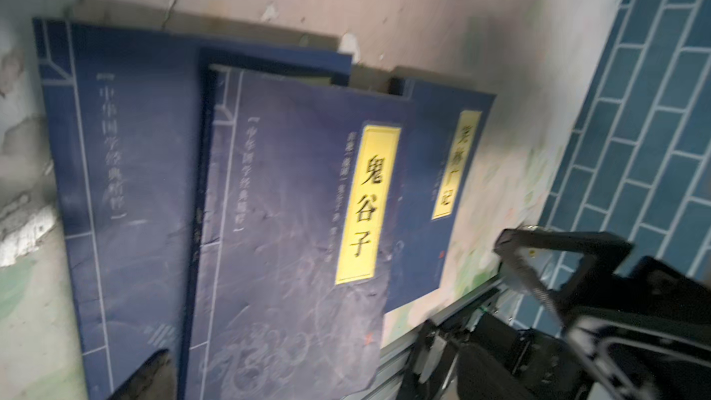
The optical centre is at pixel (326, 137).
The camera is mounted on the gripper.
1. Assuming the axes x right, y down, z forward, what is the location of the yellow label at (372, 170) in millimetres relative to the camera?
(34, 2, 198)
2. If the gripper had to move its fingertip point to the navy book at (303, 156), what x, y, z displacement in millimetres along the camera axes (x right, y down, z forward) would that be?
(-5, -56, 68)
